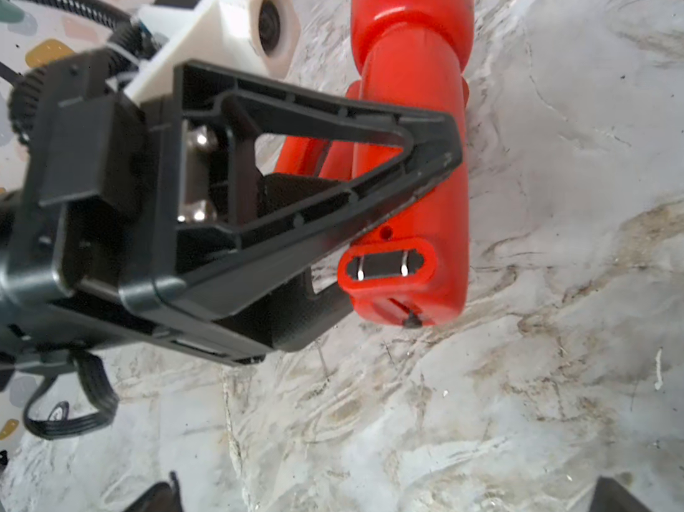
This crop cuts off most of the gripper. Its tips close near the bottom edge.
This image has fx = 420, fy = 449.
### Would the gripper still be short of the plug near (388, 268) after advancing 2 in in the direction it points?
No.

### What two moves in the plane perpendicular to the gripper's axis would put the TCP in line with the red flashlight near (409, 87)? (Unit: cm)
1 cm right; 8 cm up.

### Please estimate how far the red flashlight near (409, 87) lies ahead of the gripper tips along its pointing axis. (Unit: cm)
7 cm.

